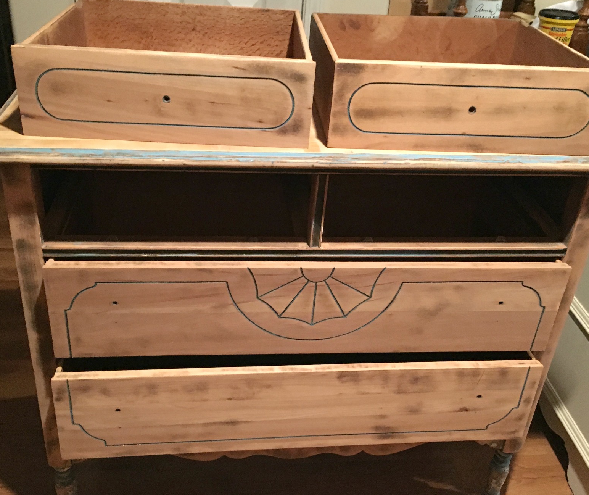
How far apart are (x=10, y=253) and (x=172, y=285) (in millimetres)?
1387

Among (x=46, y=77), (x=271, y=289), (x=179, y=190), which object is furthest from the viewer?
(x=179, y=190)

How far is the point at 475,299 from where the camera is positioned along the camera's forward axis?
3.41 feet

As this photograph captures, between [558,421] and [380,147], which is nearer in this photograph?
[380,147]

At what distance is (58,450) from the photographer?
114 centimetres

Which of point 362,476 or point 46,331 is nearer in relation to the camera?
point 46,331

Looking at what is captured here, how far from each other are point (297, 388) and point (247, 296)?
196 millimetres

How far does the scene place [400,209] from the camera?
1341 mm

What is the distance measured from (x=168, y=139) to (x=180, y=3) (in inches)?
14.7

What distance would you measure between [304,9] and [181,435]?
145 cm

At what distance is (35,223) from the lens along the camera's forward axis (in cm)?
91

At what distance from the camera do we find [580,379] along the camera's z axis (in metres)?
1.42

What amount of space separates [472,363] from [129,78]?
0.73 metres

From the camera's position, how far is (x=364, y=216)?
1330 millimetres

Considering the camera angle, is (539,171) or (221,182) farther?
(221,182)

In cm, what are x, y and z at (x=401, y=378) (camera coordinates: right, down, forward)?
(18, 22, 109)

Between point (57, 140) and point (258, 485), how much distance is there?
0.87 meters

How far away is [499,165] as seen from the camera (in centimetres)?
92

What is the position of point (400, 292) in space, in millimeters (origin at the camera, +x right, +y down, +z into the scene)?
(171, 73, 1015)

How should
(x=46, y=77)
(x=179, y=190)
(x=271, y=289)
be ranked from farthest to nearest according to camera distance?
1. (x=179, y=190)
2. (x=271, y=289)
3. (x=46, y=77)

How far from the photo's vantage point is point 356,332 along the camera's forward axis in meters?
1.06

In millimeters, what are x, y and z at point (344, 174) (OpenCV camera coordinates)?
(109, -158, 1381)

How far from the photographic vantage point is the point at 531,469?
145 cm
